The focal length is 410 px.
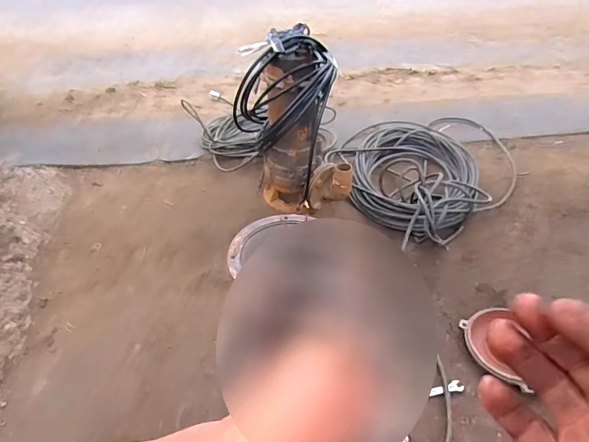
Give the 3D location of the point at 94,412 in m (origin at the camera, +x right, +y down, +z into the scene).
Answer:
(-0.399, 0.382, 0.823)

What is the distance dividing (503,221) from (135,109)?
141.7 cm

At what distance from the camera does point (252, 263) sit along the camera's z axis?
0.570 m

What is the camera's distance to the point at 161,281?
42.17 inches

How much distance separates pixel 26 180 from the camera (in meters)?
1.236

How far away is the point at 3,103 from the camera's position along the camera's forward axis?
68.41 inches

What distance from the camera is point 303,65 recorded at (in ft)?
3.197

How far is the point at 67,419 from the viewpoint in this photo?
80.7 cm

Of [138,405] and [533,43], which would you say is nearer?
[138,405]

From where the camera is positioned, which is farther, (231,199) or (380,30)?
(380,30)

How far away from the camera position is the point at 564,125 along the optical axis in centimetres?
167.9

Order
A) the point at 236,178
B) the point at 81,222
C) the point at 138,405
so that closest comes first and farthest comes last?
the point at 138,405, the point at 81,222, the point at 236,178

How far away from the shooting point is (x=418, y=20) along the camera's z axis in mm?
2573

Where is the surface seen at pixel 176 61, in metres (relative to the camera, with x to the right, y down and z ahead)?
(-0.617, -0.833, 2.159)

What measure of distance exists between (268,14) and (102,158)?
156.1cm

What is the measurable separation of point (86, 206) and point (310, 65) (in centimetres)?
79.0

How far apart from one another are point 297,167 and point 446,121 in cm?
77.6

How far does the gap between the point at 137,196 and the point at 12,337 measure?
527 mm

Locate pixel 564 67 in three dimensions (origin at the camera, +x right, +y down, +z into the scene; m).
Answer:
(1.288, -0.734, 1.984)

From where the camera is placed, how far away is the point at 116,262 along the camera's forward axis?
1122 millimetres

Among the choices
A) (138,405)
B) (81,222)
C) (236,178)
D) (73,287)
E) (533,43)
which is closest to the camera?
(138,405)

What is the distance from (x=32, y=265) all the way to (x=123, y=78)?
47.20 inches

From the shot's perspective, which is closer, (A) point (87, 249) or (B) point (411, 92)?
(A) point (87, 249)
